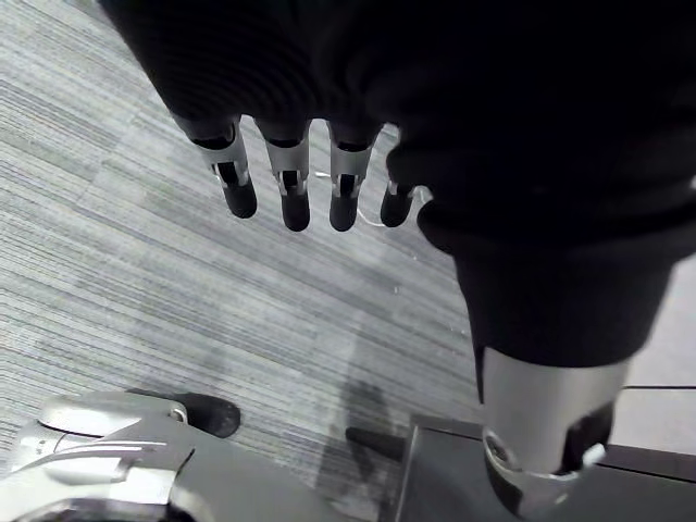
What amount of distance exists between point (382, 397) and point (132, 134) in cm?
67.4

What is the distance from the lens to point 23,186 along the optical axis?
508 millimetres

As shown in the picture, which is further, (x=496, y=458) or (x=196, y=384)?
(x=196, y=384)

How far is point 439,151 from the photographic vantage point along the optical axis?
0.185 feet

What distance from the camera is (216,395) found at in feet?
1.822

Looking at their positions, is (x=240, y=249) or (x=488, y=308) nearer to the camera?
(x=488, y=308)

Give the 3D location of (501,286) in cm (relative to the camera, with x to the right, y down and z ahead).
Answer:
(2.7, 0.3, 6.2)

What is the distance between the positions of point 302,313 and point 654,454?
1.696 ft

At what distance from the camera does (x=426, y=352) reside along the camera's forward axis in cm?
72.5

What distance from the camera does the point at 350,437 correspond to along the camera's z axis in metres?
0.625

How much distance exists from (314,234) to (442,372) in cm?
41.2

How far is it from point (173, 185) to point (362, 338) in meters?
0.456

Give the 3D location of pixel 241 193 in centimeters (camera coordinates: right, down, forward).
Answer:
(-5.1, -3.4, 14.5)

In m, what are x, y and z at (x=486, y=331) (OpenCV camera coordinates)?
(0.028, 0.013, 0.071)

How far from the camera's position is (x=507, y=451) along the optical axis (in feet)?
0.268

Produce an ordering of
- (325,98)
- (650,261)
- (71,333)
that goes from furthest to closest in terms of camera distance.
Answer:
(71,333), (325,98), (650,261)

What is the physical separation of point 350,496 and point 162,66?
2.314ft

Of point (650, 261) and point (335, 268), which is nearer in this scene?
point (650, 261)

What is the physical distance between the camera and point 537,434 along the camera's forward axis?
75mm

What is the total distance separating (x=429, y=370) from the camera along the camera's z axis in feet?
2.364

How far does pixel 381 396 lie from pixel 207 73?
2.202 ft

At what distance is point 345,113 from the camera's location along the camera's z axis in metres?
0.077

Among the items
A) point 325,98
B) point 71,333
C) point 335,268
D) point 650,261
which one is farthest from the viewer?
point 335,268
